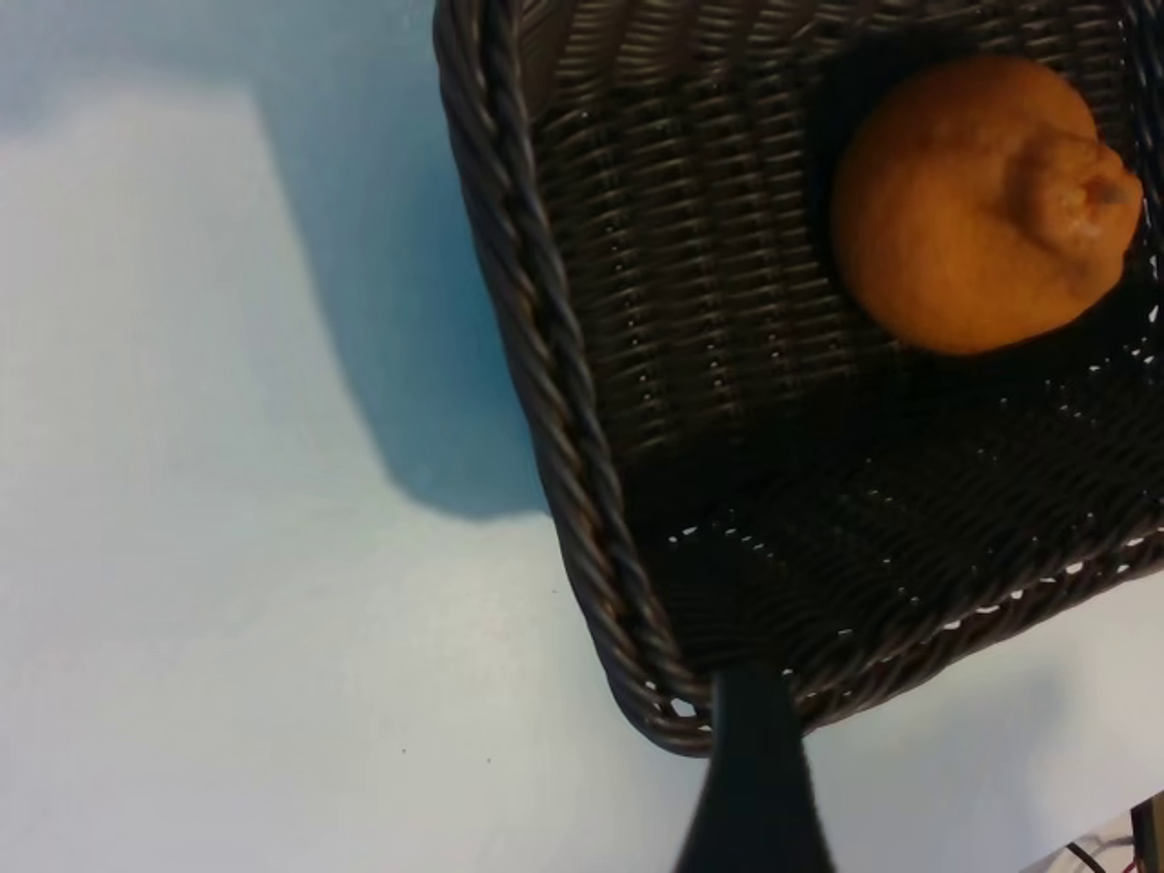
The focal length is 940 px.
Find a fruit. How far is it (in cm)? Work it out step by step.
Location: (983, 199)
Endpoints: (895, 90), (1056, 328)
Span in pixels = √((1056 − 895)² + (328 − 90)²) = 287 px
Real span ≈ 9.1 cm
Depth = focal length × real span ÷ span in pixels = 940 × 9.1 ÷ 287 = 29.8 cm
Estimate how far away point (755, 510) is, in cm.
32.1
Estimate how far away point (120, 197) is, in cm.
25.7
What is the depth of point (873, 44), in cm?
31.3
